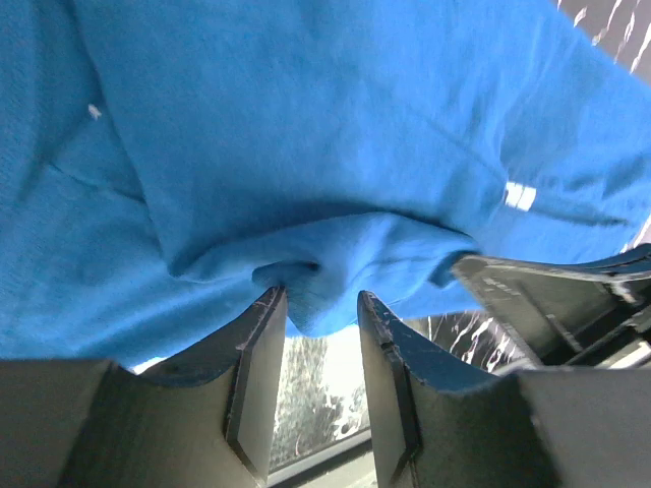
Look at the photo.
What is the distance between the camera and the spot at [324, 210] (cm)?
18.6
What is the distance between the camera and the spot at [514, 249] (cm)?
33.7
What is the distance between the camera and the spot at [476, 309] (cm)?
35.4
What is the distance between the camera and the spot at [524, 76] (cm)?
21.5
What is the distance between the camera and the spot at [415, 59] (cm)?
17.0
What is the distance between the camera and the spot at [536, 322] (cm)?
22.4
